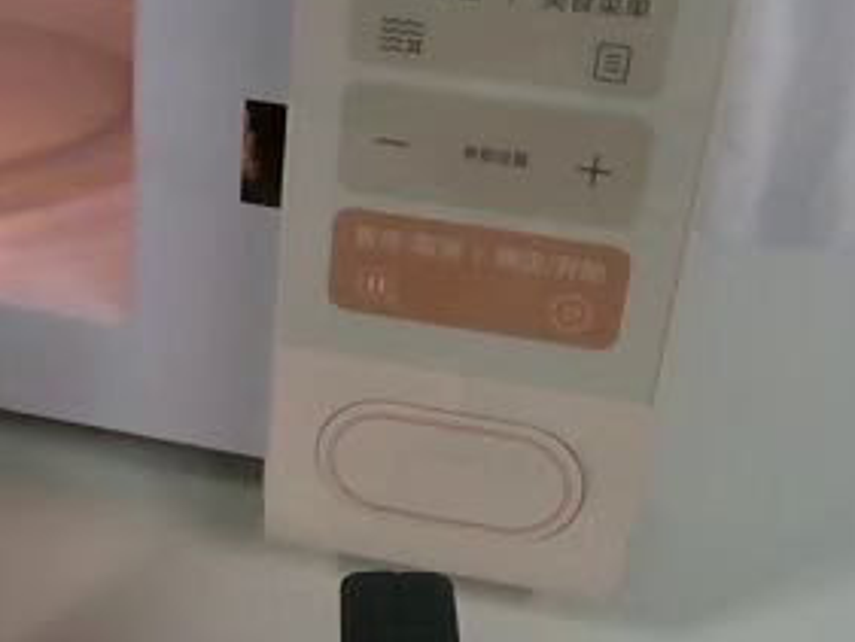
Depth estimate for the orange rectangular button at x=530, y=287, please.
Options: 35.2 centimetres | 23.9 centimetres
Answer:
23.9 centimetres
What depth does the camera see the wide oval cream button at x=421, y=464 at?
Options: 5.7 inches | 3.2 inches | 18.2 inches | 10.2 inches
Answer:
10.2 inches
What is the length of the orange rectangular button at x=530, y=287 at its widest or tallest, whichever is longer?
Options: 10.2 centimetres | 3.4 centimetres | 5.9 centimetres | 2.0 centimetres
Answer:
5.9 centimetres
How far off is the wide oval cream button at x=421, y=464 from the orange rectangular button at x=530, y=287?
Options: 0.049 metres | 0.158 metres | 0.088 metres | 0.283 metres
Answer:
0.049 metres
